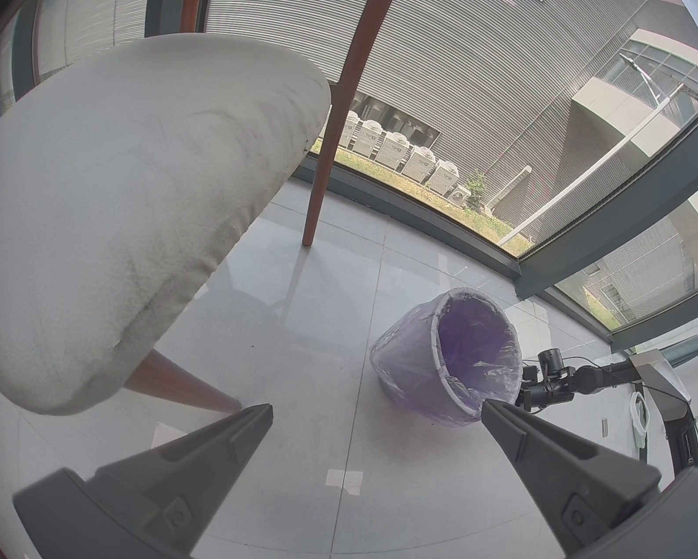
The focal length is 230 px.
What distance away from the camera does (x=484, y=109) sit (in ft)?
1.458

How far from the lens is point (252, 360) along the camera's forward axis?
0.423 metres

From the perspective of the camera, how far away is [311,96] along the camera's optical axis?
15.4 cm

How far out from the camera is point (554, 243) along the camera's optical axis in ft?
2.092

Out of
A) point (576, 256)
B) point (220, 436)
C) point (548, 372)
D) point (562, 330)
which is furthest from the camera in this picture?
point (562, 330)

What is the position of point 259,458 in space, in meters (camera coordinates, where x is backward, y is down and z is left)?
(-0.335, 0.326, 0.175)

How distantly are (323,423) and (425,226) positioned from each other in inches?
25.30

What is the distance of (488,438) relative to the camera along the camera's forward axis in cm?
47.3

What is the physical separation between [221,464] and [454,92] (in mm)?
722

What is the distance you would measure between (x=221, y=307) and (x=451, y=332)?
47.8 centimetres

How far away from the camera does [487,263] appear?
77.0 centimetres

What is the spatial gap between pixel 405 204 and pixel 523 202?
0.408 metres

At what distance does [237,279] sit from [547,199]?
0.953 m

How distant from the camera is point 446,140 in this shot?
54.8 cm

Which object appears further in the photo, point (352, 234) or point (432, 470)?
point (352, 234)

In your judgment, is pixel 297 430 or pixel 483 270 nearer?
pixel 297 430

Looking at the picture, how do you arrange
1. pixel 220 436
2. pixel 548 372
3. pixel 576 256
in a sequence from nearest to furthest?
pixel 220 436 → pixel 548 372 → pixel 576 256

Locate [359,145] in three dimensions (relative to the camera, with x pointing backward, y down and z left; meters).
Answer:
(-0.627, -0.402, -0.025)

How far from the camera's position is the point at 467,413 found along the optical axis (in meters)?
0.262

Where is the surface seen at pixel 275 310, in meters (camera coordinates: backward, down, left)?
(-0.484, 0.066, 0.160)

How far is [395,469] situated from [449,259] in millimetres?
650

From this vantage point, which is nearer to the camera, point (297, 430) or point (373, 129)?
point (297, 430)

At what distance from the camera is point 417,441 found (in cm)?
42.9
